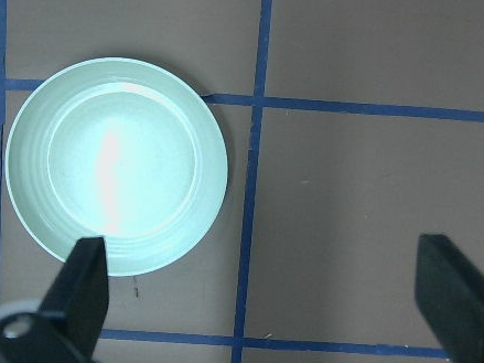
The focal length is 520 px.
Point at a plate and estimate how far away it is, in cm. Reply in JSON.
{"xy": [118, 156], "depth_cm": 48.0}
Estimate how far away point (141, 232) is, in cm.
48.8
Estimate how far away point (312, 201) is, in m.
0.494
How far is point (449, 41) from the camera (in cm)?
47.8
